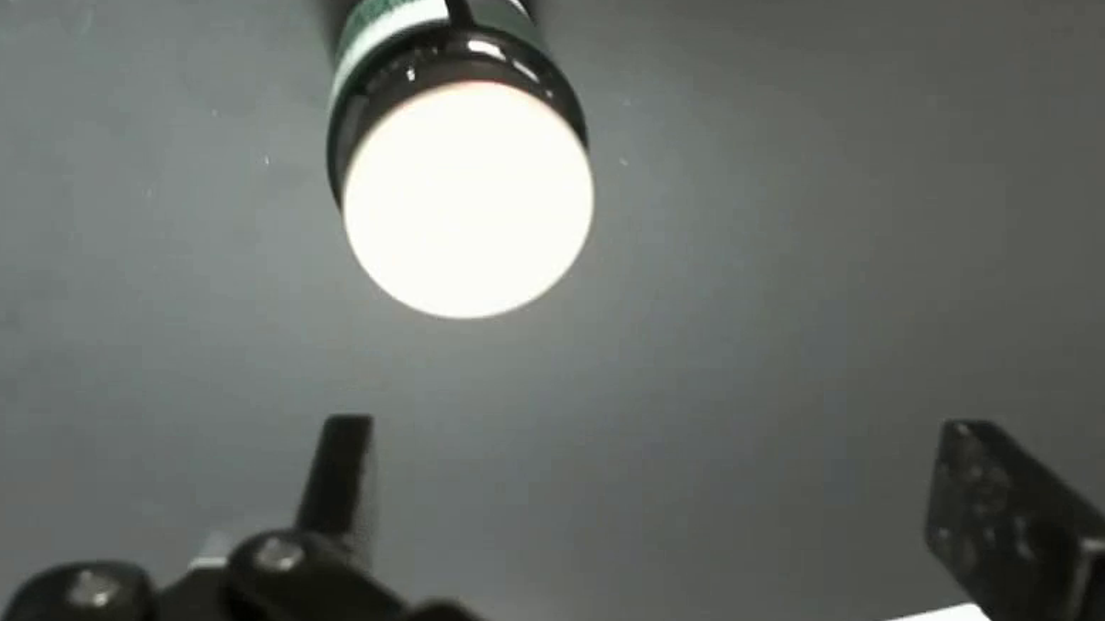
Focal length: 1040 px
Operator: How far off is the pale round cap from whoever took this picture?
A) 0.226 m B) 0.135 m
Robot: A)
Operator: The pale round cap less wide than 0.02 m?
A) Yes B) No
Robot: B)
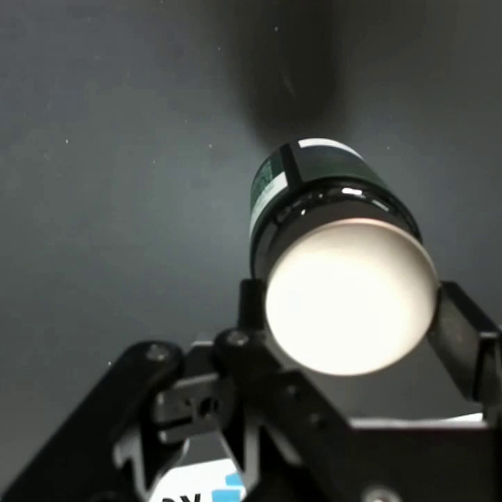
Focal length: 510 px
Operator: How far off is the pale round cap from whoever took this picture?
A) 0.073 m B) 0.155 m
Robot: B)
